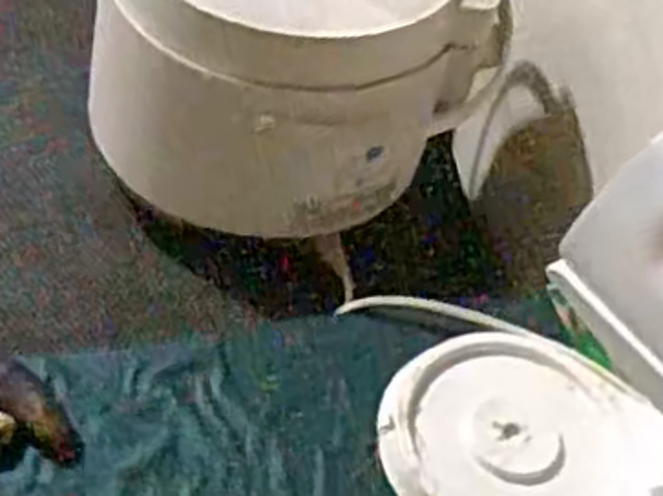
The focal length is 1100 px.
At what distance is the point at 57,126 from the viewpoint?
3.370 feet

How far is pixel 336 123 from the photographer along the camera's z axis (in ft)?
2.906

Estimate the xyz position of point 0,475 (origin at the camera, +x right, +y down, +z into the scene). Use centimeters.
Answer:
(-23.4, 16.1, 74.9)

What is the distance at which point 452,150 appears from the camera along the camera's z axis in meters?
1.137

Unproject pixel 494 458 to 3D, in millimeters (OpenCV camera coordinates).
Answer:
(115, 152, 808)

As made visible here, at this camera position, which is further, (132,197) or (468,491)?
(132,197)

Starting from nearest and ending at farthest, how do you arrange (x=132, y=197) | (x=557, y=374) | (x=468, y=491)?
1. (x=468, y=491)
2. (x=557, y=374)
3. (x=132, y=197)

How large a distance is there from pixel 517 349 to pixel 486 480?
0.398 ft

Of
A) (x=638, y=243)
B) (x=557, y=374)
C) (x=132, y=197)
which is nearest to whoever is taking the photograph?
(x=638, y=243)

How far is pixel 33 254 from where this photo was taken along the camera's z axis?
3.348 feet

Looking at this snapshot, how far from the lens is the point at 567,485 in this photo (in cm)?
80.9

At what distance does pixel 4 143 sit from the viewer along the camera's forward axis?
1.024 metres

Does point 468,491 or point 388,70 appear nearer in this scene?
point 468,491

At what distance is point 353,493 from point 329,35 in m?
0.335

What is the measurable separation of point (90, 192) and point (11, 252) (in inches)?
3.81

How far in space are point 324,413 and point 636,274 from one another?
26.3 centimetres

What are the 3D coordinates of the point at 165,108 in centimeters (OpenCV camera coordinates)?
(-13.7, -11.6, 91.1)

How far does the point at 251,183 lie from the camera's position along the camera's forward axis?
0.949m

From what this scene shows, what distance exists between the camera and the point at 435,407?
82.4 centimetres

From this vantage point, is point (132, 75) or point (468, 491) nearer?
point (468, 491)

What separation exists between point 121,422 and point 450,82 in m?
0.377

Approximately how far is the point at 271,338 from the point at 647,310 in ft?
0.935

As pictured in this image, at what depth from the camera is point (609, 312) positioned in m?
0.704
